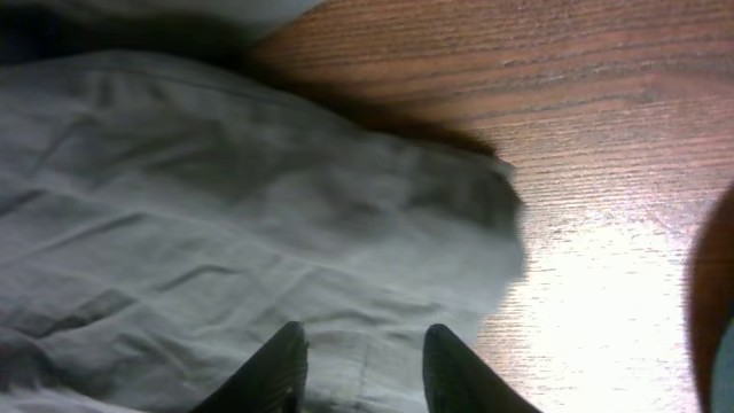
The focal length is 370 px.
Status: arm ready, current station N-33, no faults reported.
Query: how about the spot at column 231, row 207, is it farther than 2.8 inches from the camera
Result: Yes
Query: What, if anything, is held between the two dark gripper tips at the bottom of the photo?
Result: Nothing appears to be gripped between the tips, which are apart with fabric visible in the gap.
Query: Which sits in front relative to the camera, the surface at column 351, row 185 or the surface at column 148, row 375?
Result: surface at column 351, row 185
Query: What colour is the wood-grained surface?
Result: The wood-grained surface is brown.
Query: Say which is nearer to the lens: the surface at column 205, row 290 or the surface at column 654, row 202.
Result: surface at column 654, row 202
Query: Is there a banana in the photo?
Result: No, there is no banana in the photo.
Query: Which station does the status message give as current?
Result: Station N-33
